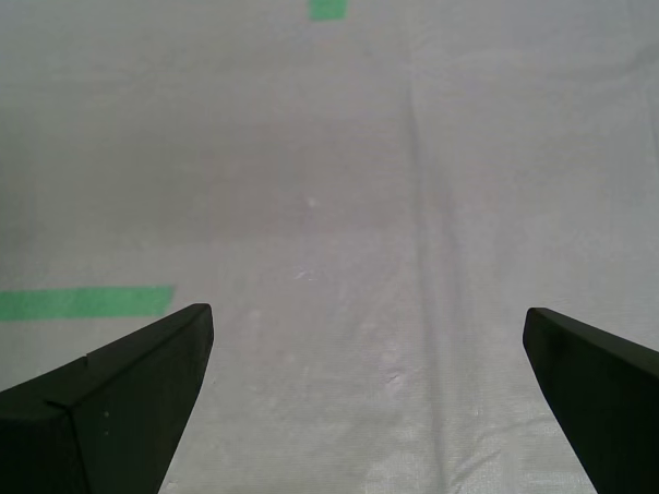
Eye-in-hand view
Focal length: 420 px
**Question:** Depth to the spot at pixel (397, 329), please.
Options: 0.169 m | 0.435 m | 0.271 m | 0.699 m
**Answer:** 0.271 m

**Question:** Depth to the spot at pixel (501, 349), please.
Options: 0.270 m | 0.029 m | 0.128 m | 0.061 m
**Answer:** 0.270 m

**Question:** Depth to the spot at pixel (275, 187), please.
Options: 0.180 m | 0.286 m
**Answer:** 0.286 m

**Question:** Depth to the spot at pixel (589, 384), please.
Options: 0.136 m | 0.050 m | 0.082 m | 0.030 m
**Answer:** 0.082 m

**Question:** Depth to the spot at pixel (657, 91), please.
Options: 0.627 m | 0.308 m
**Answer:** 0.308 m

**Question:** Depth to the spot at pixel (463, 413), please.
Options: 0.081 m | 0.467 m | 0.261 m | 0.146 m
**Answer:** 0.261 m

